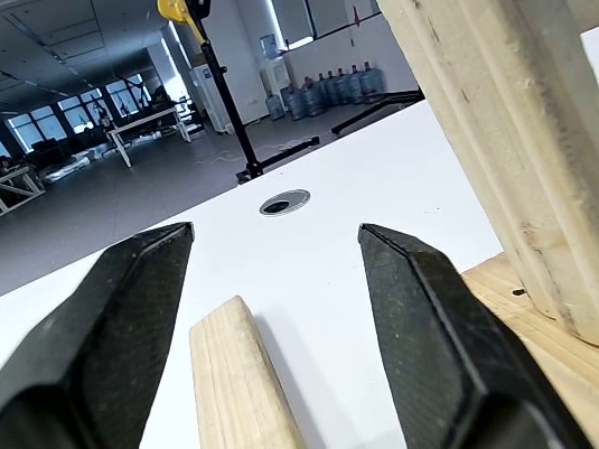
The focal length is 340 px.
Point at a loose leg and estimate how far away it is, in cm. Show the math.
Pixel: (244, 370)
Edge pixels: (196, 402), (274, 370)
Span in the image = sqrt((274 - 196)^2 + (402 - 370)^2) = 84 px
Actual span: about 3.7 cm
Distance = focal length * actual span / span in the image = 340 * 3.7 / 84 = 15.0 cm
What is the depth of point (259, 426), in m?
0.13
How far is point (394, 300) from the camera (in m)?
0.08
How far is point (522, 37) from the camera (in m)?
0.07
